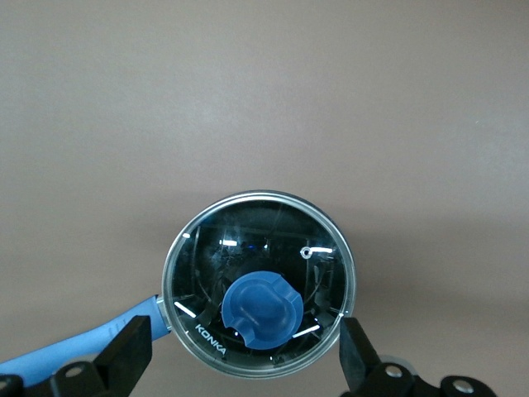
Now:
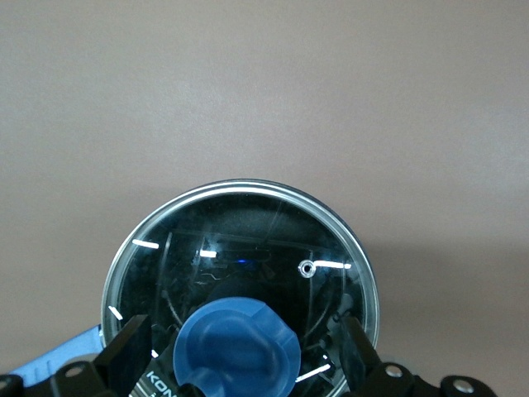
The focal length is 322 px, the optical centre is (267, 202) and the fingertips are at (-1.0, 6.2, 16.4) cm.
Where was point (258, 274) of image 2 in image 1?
[272, 256]
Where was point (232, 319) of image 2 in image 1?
[259, 285]
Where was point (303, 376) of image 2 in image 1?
[300, 333]
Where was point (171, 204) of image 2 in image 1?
[210, 209]
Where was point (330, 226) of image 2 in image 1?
[322, 223]
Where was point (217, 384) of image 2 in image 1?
[249, 327]
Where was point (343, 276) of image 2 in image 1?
[331, 258]
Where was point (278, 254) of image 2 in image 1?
[286, 243]
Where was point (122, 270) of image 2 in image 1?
[175, 255]
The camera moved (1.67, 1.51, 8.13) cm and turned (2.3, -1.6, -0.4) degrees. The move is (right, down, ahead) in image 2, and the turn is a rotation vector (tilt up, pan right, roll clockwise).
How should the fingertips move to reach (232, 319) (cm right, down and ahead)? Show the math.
Match in image 1: (259, 285)
Lens distortion: small
With the camera's turn undone = (259, 285) rotated by (-2.3, 1.6, 0.4) degrees = (267, 299)
Parallax in x = 267 - 232 = 35 px
Pixels from centre = 267 - 267 = 0 px
Depth = (focal length * move right - pixels from centre * move ahead) / parallax = (322 * 1.67 - 0 * 8.13) / 35 = (537.74 - 0) / 35 = 537.74 / 35 = 15.4 cm
Right of the camera = (x - centre x) * depth / focal length = (232 - 267) * 15.4 / 322 = -1.7 cm
Down from the camera = (y - centre y) * depth / focal length = (319 - 202) * 15.4 / 322 = 5.6 cm
Offset = (right, down, depth) - fingertips = (-1.7, 5.6, 15.4) - (-1.0, 6.2, 16.4) = (-0.7, -0.6, -1.0) cm
Between the fingers? yes
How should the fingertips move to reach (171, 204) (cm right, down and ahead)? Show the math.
Match in image 1: (210, 209)
Lens distortion: small
With the camera's turn undone = (210, 209) rotated by (-2.3, 1.6, 0.4) degrees = (219, 222)
Parallax in x = 219 - 171 = 48 px
Pixels from centre = 219 - 267 = -48 px
Depth = (focal length * move right - pixels from centre * move ahead) / parallax = (322 * 1.67 - (-48) * 8.13) / 48 = (537.74 - (-390.24)) / 48 = 927.98 / 48 = 19.3 cm
Right of the camera = (x - centre x) * depth / focal length = (171 - 267) * 19.3 / 322 = -5.8 cm
Down from the camera = (y - centre y) * depth / focal length = (204 - 202) * 19.3 / 322 = 0.1 cm
Offset = (right, down, depth) - fingertips = (-5.8, 0.1, 19.3) - (-1.0, 6.2, 16.4) = (-4.8, -6.1, 2.9) cm
Between the fingers? no
